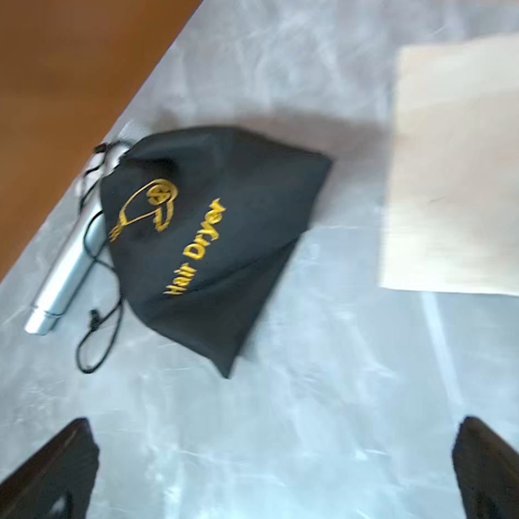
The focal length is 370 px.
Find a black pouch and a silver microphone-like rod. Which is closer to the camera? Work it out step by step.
Black pouch: at (210, 194), depth ≈ 27.9 cm
Silver microphone-like rod: at (70, 267), depth ≈ 38.5 cm
Compare the depths: 27.9 < 38.5
Closer: black pouch
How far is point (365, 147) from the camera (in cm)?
33.2
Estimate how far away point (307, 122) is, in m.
0.366
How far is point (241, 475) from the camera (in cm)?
27.7
